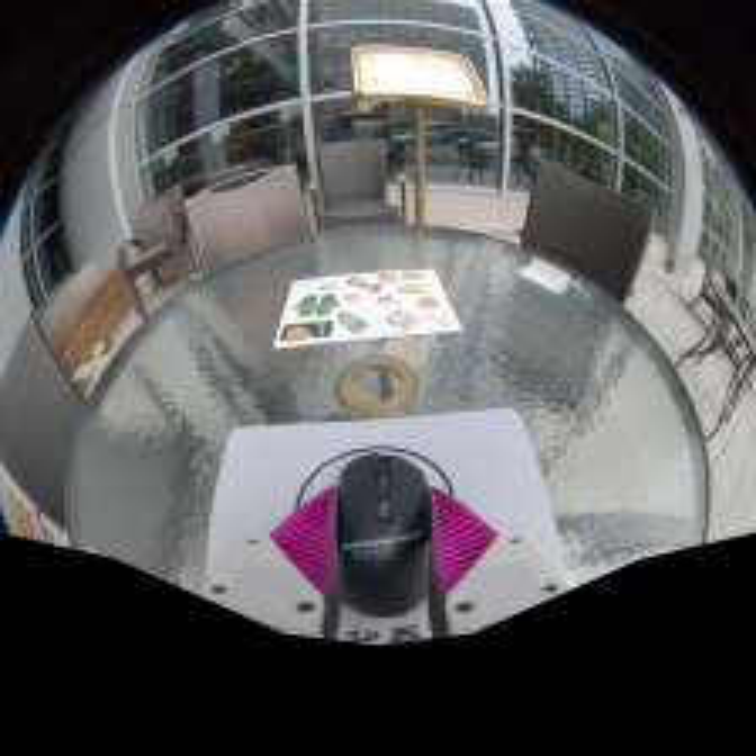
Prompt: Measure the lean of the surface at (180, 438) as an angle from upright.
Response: 90°

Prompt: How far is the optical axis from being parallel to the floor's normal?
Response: 42°

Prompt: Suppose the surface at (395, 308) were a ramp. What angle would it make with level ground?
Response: 0°

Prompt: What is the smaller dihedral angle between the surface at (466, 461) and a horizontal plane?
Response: 1°

